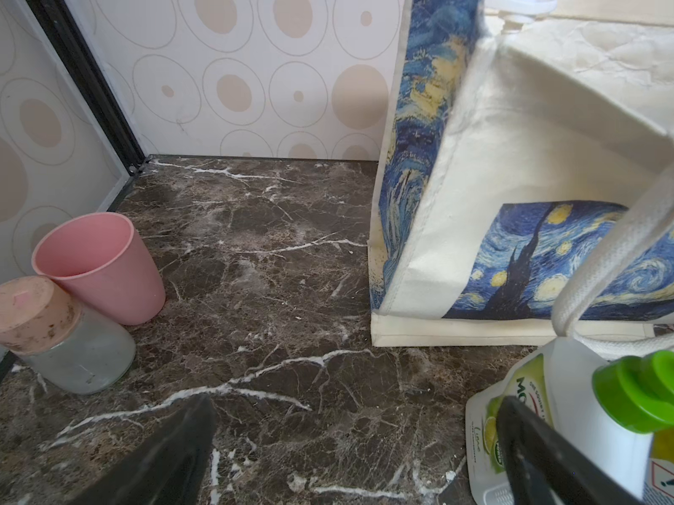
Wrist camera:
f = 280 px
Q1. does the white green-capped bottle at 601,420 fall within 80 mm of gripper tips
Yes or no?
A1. no

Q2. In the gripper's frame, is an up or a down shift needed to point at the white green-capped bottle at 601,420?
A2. down

